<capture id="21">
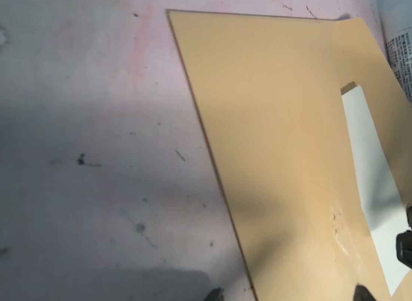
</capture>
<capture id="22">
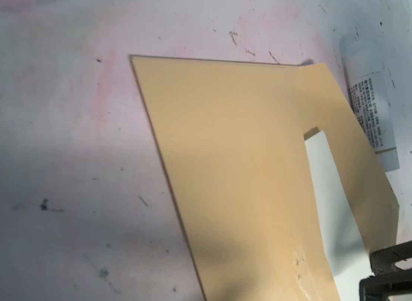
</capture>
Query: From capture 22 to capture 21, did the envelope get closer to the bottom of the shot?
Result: no
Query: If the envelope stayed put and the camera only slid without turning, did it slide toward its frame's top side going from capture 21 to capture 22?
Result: yes
